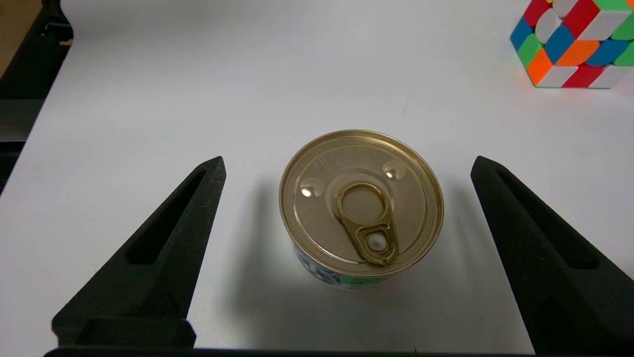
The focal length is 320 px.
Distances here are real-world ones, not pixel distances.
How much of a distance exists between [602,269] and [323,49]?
21.5 cm

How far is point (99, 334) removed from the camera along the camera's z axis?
0.060 metres

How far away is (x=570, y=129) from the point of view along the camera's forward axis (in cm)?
21.2

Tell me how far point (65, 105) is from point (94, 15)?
92 mm

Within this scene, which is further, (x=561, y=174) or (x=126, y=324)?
(x=561, y=174)

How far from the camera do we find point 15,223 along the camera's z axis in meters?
0.155

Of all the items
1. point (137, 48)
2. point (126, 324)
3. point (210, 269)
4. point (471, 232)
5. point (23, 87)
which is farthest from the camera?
point (23, 87)

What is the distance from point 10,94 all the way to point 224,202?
1.117 feet

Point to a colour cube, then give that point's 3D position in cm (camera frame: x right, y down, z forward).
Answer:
(577, 41), at (15.5, -8.5, 19.2)

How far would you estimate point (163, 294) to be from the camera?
0.254ft

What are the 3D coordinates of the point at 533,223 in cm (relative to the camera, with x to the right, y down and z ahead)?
(6.0, 1.2, 9.1)

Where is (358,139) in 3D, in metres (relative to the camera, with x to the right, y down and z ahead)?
(0.018, -0.020, 0.148)

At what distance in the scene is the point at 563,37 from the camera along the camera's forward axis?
0.654 feet

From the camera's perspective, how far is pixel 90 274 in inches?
5.80

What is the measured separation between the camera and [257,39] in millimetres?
246

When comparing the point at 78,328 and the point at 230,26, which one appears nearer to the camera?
the point at 78,328

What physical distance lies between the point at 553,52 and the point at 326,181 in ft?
0.609

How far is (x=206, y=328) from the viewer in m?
0.142

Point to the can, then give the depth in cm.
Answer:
(360,203), 13.3 cm
